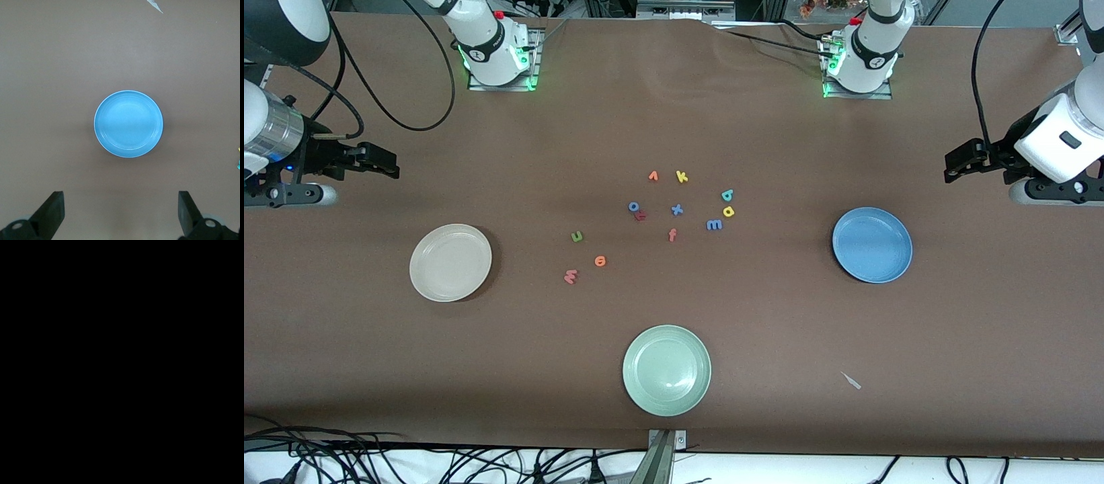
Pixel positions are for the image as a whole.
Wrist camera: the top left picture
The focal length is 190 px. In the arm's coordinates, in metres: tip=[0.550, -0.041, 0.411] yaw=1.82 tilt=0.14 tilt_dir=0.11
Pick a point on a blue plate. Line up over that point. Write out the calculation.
Blue plate: pixel (128, 124)
Where the gripper would land: (132, 112)
Offset right in the picture: about -0.013 m
Offset up in the picture: about -0.036 m
Picture right, in the arm's axes = (cos(yaw), sin(yaw)) = (cos(1.82), sin(1.82)) = (-0.247, 0.969)
Picture up, in the arm's axes = (-sin(yaw), cos(yaw)) = (-0.969, -0.247)
Move = offset right * picture right + offset up * picture up = -0.013 * (-0.247, 0.969) + (-0.036) * (-0.969, -0.247) = (0.038, -0.004) m
Goal = tip + move = (0.550, -0.041) + (0.038, -0.004) = (0.588, -0.045) m
Distance to move = sqrt(0.038^2 + (-0.004)^2) = 0.038 m
Lined up already (within 0.02 m)? 0.038 >= 0.02, so no
